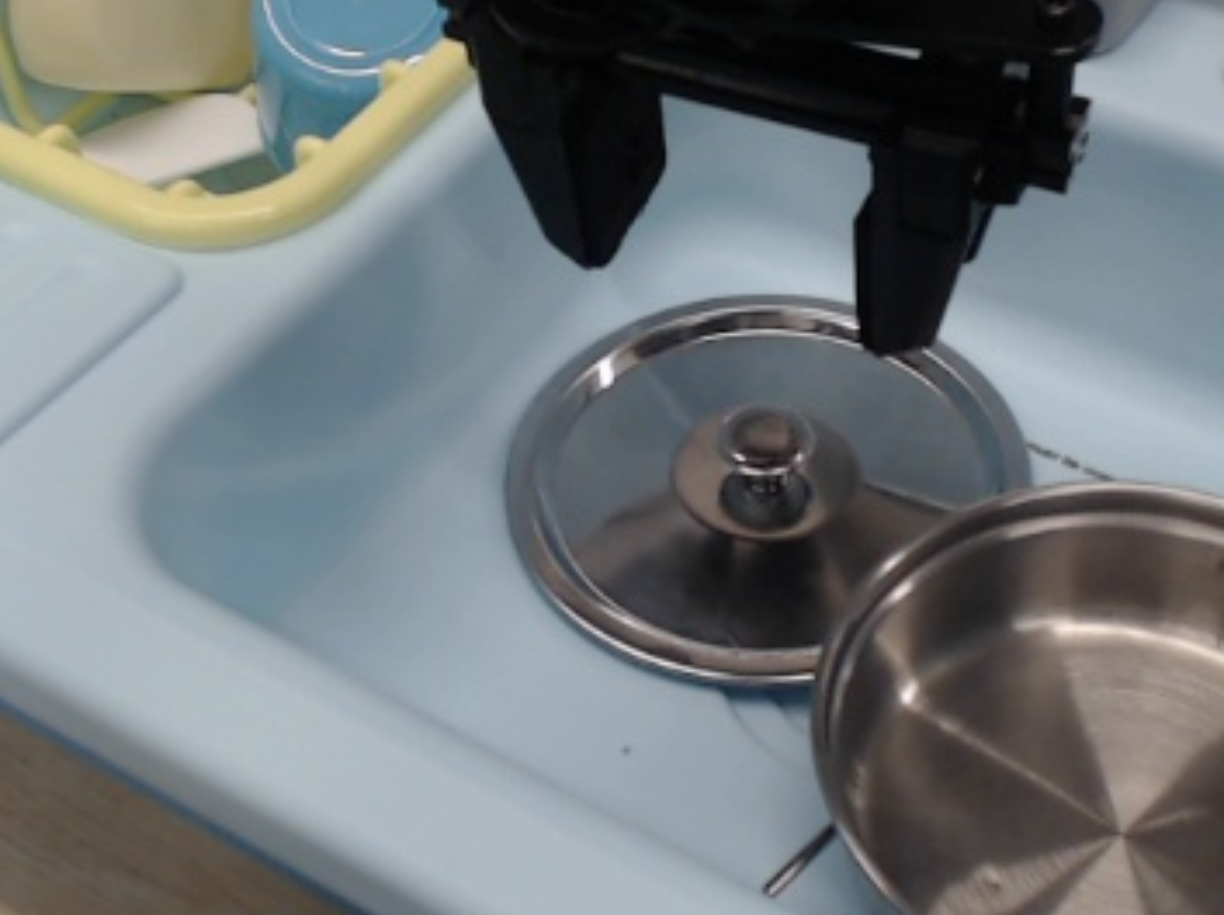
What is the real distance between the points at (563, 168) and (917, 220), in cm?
5.9
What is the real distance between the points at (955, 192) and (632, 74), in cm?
5.6
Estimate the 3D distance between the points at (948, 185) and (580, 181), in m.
0.068
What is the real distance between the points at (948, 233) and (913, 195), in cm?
0.8
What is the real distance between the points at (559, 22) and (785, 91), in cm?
3.6
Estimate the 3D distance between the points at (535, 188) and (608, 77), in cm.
2.1
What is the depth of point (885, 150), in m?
0.292
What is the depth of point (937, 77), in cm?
29.0
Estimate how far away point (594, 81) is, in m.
0.327
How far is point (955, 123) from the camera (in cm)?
29.0
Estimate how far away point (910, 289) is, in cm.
31.4
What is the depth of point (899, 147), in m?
0.292
